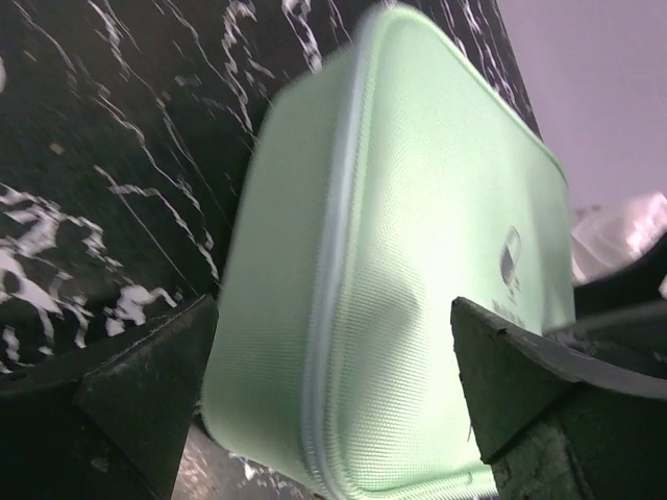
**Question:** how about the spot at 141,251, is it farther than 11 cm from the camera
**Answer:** Yes

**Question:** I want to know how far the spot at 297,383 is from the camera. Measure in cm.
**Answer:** About 13.4 cm.

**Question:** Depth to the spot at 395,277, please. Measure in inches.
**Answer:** Depth: 6.0 in.

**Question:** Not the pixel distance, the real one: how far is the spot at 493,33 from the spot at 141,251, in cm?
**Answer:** Roughly 51.1 cm in a straight line.

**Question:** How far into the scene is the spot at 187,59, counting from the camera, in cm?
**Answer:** About 21.5 cm from the camera.

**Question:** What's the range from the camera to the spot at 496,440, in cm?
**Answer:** The spot at 496,440 sits about 10.5 cm away.

